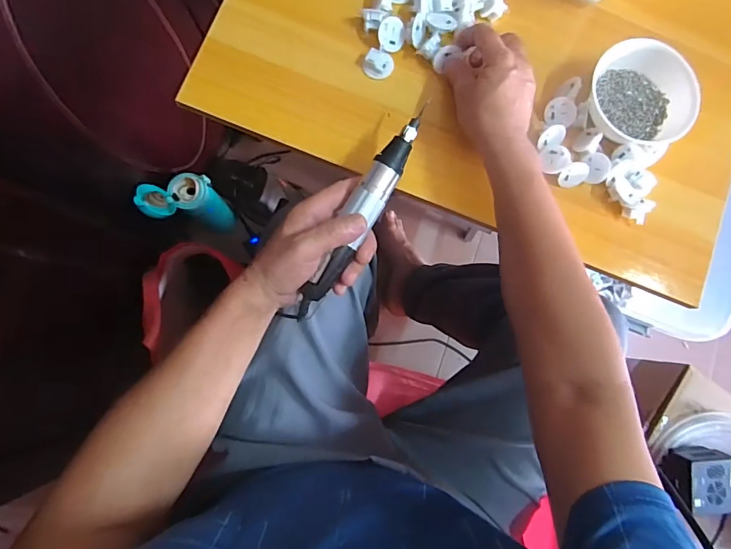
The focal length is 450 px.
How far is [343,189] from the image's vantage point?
0.43m

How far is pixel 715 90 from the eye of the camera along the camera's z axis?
47.1 cm

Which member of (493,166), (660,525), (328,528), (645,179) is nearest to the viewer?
(660,525)

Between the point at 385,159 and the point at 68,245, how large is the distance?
0.43 metres

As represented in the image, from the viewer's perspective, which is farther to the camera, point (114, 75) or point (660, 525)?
point (114, 75)

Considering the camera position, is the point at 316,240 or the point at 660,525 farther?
the point at 316,240

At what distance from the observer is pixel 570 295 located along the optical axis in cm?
35.4

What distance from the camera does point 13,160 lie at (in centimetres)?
47.9

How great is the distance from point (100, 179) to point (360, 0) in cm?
42.1

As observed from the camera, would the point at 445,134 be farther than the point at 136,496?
Yes

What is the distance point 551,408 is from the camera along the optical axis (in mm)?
341

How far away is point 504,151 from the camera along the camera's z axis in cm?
39.6

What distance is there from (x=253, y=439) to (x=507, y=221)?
33.6cm

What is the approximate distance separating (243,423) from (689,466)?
1.834 ft

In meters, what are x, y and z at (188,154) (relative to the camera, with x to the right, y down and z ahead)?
(-0.309, -0.212, 0.821)

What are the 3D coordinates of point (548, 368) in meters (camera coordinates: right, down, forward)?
(0.150, 0.076, 0.352)

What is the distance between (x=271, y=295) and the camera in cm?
41.2

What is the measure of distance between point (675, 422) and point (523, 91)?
1.757 ft

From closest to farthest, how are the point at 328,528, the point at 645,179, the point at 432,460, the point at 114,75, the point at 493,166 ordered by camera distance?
the point at 328,528, the point at 493,166, the point at 645,179, the point at 432,460, the point at 114,75

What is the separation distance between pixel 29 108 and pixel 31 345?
0.26 meters

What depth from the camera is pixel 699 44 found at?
48.9 centimetres

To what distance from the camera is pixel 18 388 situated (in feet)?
1.73

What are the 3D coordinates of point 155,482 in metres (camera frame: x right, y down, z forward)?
(-0.165, 0.166, 0.373)
